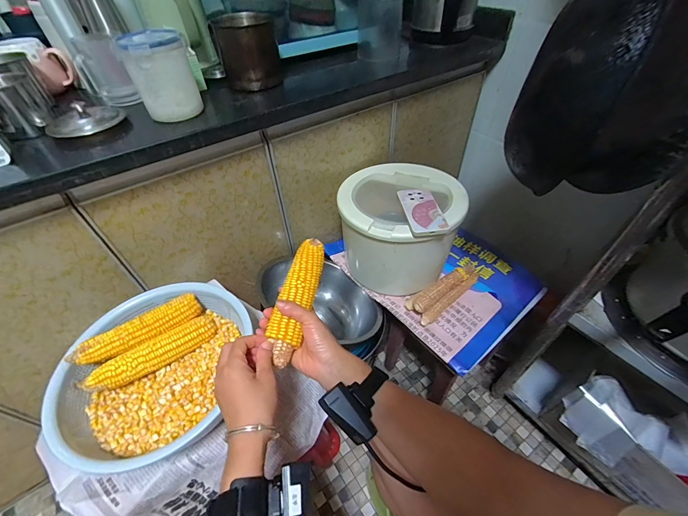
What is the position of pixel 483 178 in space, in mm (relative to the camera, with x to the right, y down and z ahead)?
(496, -283, 1093)

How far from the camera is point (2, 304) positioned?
1.688ft

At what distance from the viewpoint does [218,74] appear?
684 millimetres

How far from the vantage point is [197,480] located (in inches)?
18.51

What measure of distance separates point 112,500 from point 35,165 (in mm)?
553

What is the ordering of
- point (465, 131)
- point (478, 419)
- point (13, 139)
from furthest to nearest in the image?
point (465, 131) > point (478, 419) > point (13, 139)

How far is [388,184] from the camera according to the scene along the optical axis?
773 mm

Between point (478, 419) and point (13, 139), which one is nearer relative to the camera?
point (13, 139)

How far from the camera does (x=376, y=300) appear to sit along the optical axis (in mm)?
768

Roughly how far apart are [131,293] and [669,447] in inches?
45.92

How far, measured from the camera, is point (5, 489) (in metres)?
0.784

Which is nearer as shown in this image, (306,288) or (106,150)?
(306,288)

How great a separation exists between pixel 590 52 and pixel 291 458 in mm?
695

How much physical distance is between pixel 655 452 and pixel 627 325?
0.870ft

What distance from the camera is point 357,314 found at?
0.778 meters

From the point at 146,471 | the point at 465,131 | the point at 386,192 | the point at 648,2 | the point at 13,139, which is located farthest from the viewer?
the point at 465,131

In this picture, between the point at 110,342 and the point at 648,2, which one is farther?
the point at 110,342

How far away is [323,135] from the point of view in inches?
27.32

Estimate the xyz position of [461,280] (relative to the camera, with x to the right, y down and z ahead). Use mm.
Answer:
(284, 53, 743)

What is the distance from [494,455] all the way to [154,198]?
643 mm

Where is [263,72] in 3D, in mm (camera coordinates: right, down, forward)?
(-162, -371, 616)

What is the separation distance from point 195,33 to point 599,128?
74.1cm

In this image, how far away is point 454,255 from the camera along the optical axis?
849mm
